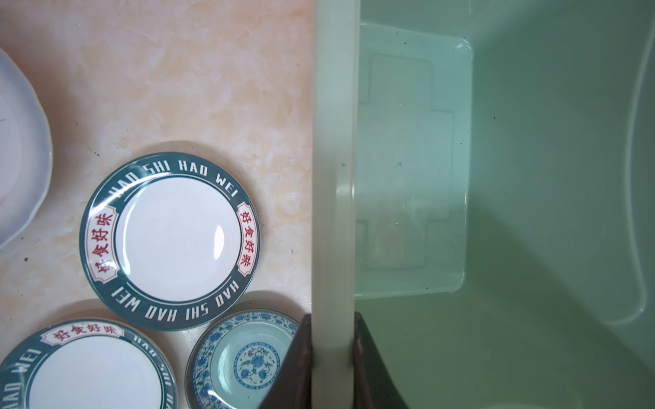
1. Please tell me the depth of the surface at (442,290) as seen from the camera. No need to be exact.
The surface at (442,290) sits about 0.30 metres away.
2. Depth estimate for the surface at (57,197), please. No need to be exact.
Its depth is about 0.25 metres.
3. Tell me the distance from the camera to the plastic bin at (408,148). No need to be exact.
Its depth is about 0.28 metres.
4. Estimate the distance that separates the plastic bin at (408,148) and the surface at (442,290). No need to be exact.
About 0.18 metres, straight-line.
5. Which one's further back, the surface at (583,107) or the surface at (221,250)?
Farther: the surface at (221,250)
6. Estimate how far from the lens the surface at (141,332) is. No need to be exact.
0.26 metres or so.
